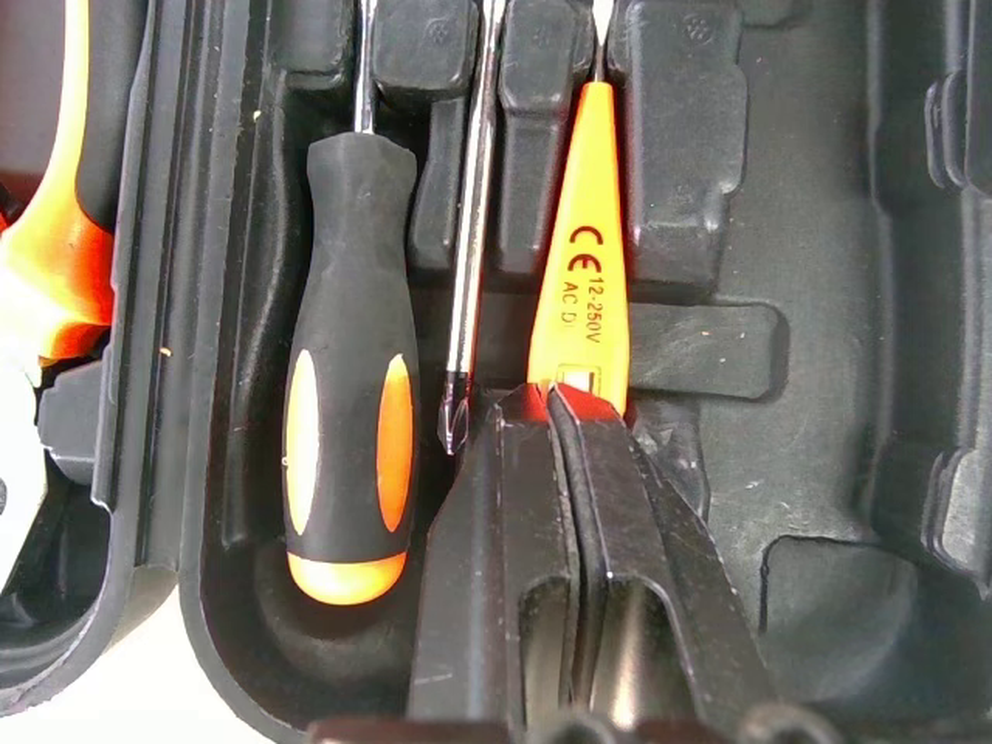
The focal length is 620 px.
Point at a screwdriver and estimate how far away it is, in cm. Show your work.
Position in the image: (352, 399)
Endpoints: (302, 300), (410, 306)
Size in pixels = √((410 − 302)² + (306 − 300)²) = 108 px
Real size ≈ 1.8 cm
Distance from the camera = focal length × real size / size in pixels = 620 × 1.8 / 108 = 10.3 cm
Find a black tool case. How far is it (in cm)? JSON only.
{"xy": [808, 138], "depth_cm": 11.5}
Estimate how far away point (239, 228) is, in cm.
10.0
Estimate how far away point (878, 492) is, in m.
0.109
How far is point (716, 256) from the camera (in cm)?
10.1
